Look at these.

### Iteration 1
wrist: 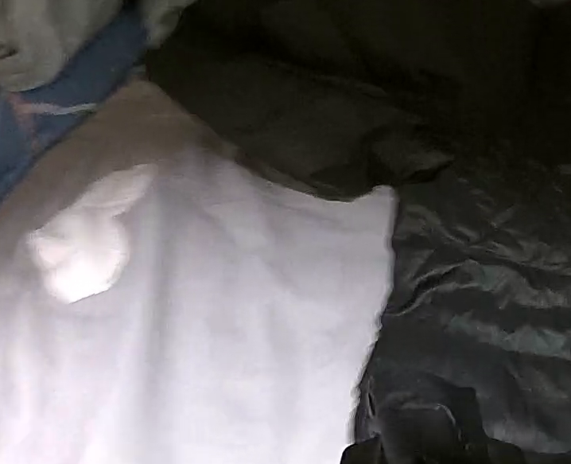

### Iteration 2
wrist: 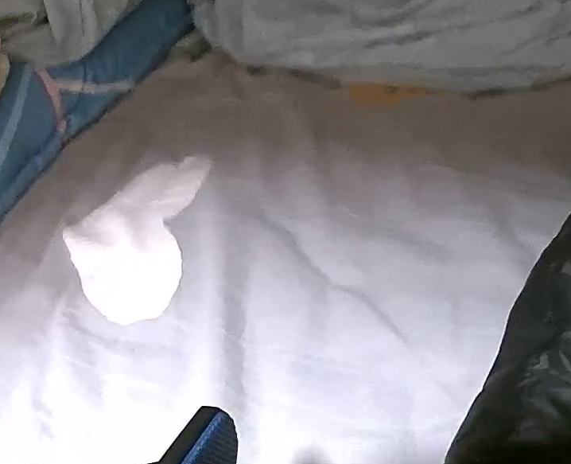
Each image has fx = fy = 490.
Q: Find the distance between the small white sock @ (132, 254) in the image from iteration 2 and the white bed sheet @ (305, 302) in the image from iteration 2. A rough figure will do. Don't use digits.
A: one hundred twenty millimetres
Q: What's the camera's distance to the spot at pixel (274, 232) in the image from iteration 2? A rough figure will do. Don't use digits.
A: two hundred sixty-four millimetres
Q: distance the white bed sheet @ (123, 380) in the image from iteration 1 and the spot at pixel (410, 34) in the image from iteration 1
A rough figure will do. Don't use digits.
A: two hundred seventy-three millimetres
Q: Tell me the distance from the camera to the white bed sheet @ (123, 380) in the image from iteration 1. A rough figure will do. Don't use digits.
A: two hundred thirty-eight millimetres
